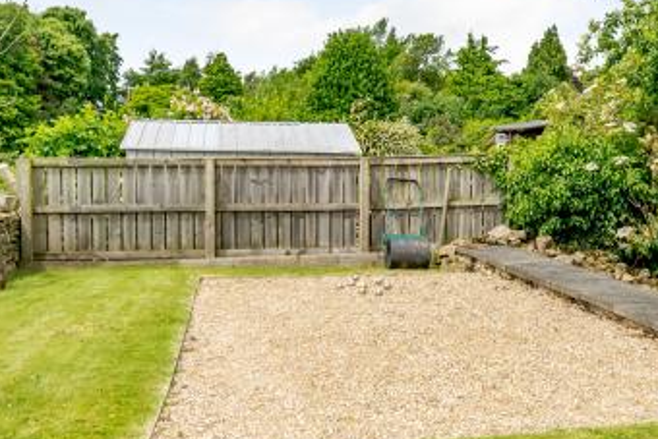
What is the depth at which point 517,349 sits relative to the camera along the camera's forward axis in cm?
774

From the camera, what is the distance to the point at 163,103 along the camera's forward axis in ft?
167

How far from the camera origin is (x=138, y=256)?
13580mm

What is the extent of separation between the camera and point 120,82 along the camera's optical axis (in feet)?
271

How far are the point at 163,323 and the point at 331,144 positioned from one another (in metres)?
10.1

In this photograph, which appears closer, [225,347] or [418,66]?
[225,347]

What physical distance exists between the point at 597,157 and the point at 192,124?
10017 millimetres

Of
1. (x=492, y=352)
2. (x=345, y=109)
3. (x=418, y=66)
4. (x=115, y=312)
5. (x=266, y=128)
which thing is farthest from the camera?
(x=418, y=66)

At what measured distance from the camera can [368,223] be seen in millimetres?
13993

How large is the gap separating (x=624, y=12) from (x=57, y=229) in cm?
998

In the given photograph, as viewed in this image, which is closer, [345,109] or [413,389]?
[413,389]

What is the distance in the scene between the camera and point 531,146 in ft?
44.4

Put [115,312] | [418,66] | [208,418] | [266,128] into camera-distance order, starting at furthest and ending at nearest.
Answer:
[418,66], [266,128], [115,312], [208,418]

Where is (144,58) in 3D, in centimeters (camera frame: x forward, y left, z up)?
(7801, 1861, 1645)

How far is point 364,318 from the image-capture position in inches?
372

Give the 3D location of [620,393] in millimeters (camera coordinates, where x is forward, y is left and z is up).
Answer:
(6171, -2514, -1505)

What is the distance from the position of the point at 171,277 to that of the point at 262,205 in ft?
7.53

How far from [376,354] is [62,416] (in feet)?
10.2

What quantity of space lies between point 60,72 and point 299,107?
15.5 meters

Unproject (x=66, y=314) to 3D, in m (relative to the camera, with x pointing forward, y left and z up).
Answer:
(9.50, 3.16, -1.15)

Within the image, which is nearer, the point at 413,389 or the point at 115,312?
the point at 413,389

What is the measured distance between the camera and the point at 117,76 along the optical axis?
73254 millimetres

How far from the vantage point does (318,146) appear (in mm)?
18290
